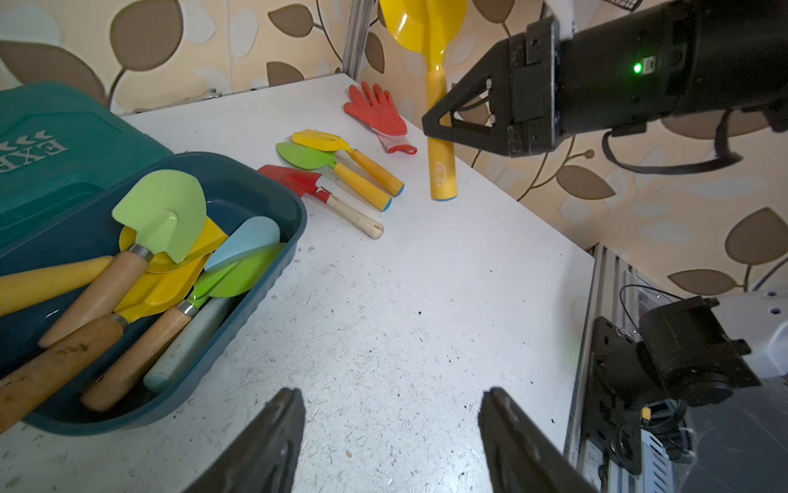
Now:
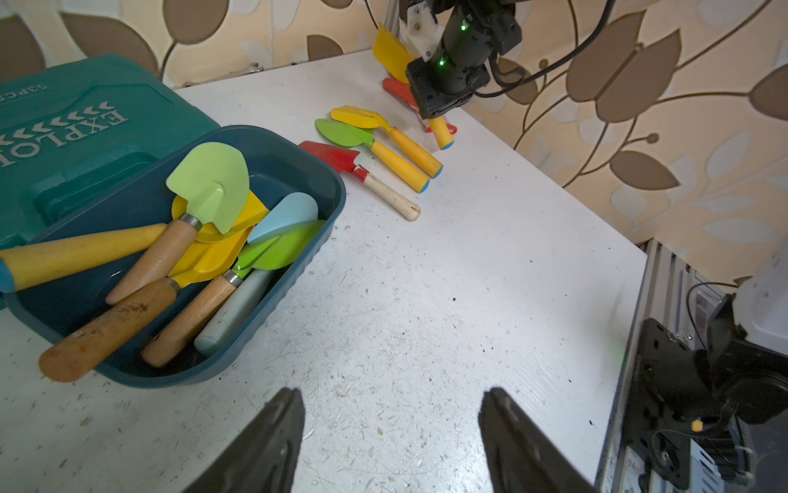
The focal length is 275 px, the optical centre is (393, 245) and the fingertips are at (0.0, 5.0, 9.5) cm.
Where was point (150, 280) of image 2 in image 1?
[92, 318]
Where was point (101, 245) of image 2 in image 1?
[36, 283]
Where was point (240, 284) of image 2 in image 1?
[195, 315]
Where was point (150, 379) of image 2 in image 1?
[92, 426]
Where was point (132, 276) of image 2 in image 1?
[71, 314]
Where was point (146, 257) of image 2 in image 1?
[88, 293]
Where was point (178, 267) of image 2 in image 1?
[126, 301]
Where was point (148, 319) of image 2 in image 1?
[89, 359]
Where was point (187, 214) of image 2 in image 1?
[136, 245]
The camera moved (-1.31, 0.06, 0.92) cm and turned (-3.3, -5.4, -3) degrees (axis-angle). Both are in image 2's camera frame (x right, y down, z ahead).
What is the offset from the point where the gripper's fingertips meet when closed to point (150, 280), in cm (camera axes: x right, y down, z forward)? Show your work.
Same point in image 1: (92, 318)
Lens distortion: small
Corrected for the turn = (92, 318) rotated by (3.3, 5.4, 3) degrees = (144, 282)
Parallax in x = 144 − 150 = -6 px, too small to triangulate
Depth ≈ 22.4 cm
Right of the camera ≈ -19.9 cm
Down from the camera ≈ 2.7 cm
From the fingertips = (right, down, depth) − fingertips = (-19.9, 2.7, 22.4) − (0.0, 5.0, 9.5) = (-19.9, -2.3, 12.9) cm
Would the fingertips close on that exact spot? no
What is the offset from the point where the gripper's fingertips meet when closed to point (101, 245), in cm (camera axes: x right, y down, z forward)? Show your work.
Same point in image 1: (36, 283)
Lens distortion: small
Corrected for the turn = (36, 283) rotated by (3.3, 5.4, 3) degrees = (98, 248)
Parallax in x = 98 − 101 = -3 px, too small to triangulate
Depth ≈ 21.0 cm
Right of the camera = (x − centre x) × depth / focal length = (101 − 393) × 21.0 / 275 = -22.3 cm
Down from the camera = (y − centre y) × depth / focal length = (245 − 245) × 21.0 / 275 = 0.0 cm
From the fingertips = (right, down, depth) − fingertips = (-22.3, 0.0, 21.0) − (0.0, 5.0, 9.5) = (-22.3, -5.0, 11.5) cm
Would the fingertips close on that exact spot? no
